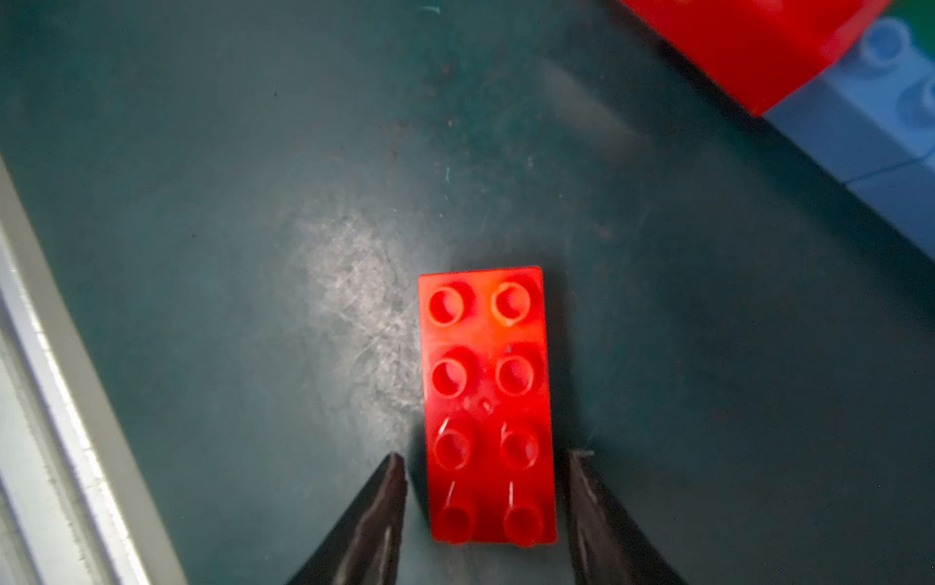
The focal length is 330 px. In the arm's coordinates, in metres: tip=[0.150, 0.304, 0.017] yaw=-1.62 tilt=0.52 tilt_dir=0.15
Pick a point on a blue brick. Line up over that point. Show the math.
Blue brick: pixel (858, 116)
Going straight down, the gripper lands at: (472, 476)
Error right in the image ~ 0.090 m
Error up in the image ~ 0.088 m
Image right, in the arm's axes = (cos(yaw), sin(yaw)) = (cos(-1.62), sin(-1.62)) = (-0.049, -0.999)
Image up, in the arm's axes = (-sin(yaw), cos(yaw)) = (0.999, -0.049)
Move = error right * image right + error up * image up = 0.090 * (-0.049, -0.999) + 0.088 * (0.999, -0.049) = (0.084, -0.094) m
Target = tip + move = (0.150, 0.304) + (0.084, -0.094) = (0.234, 0.210) m
Length of the move = sqrt(0.084**2 + (-0.094)**2) = 0.126 m
Lined up to begin with (within 0.02 m)? 0.126 >= 0.02, so no
